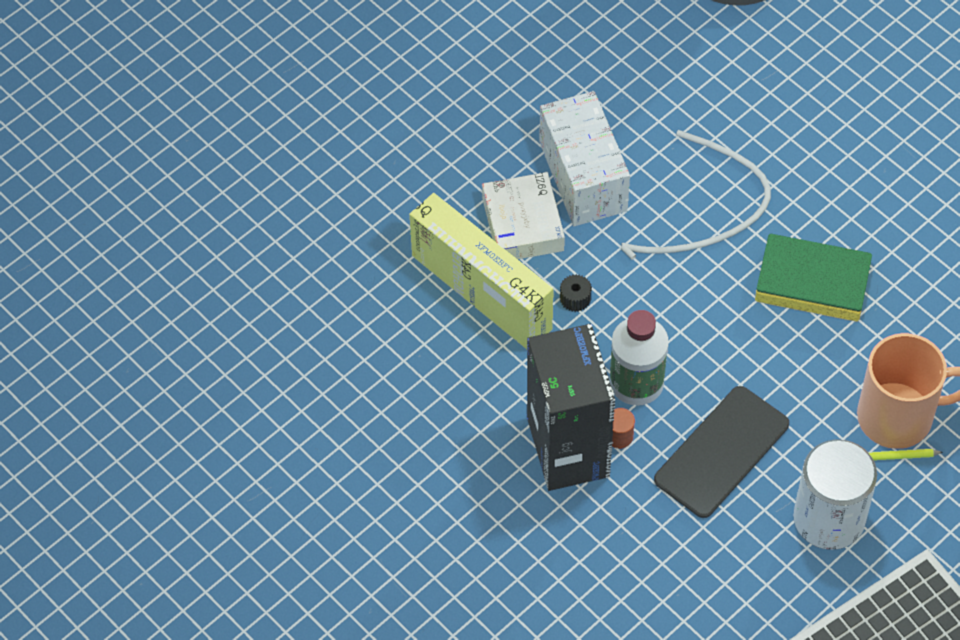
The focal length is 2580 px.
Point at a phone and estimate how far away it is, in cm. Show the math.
Pixel: (721, 451)
Endpoints: (696, 428), (746, 473)
Apparent span = sqrt((746 - 696)^2 + (473 - 428)^2) = 67 px
Physical span ≈ 7.2 cm
Distance from the camera = focal length * physical span / apparent span = 2580 * 7.2 / 67 = 277.3 cm
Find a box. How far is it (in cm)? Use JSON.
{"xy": [569, 406], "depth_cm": 254.9}
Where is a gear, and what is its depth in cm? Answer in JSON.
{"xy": [575, 293], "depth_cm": 278.7}
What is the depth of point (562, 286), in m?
2.791
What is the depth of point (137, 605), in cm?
263.3
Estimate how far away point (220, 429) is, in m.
2.735
